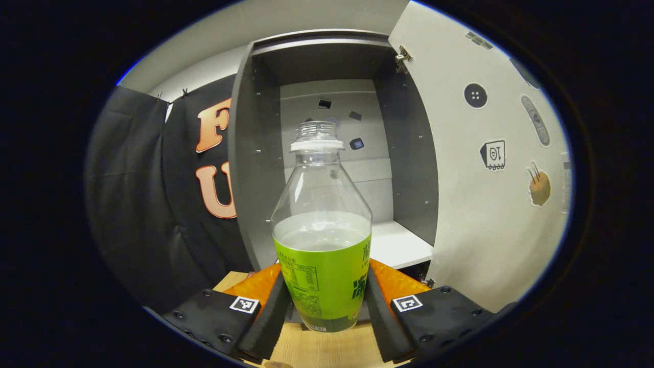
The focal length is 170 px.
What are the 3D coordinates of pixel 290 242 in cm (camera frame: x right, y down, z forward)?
(-1.9, 3.4, 7.9)

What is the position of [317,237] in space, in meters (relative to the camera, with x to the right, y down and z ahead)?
(-0.005, 0.029, 0.077)

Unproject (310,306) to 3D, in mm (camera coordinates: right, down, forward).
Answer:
(-11, 93, 81)

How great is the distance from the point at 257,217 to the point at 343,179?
0.787 feet

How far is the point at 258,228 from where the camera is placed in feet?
0.895

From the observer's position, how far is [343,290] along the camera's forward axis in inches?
3.11

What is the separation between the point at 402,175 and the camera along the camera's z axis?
433 mm

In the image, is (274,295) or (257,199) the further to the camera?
(257,199)

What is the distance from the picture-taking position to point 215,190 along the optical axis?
67.6 centimetres

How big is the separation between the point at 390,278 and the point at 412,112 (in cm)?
37.4

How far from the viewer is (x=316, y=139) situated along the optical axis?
0.294 feet

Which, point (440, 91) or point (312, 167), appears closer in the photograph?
point (312, 167)

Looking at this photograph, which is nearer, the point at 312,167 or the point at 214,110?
the point at 312,167

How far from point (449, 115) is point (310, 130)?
23.4 centimetres

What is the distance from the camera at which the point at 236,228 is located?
700 mm

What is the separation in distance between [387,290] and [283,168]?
476 millimetres

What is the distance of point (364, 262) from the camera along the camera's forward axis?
0.088 m

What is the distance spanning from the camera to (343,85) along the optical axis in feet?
1.681

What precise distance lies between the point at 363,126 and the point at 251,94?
38.1 cm

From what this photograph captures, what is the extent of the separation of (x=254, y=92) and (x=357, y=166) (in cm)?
38.7

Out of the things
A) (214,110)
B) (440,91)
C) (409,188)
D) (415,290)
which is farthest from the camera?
(214,110)

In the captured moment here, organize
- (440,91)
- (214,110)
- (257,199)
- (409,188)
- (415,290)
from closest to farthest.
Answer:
(415,290), (440,91), (257,199), (409,188), (214,110)

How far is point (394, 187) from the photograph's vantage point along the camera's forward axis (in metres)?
0.499
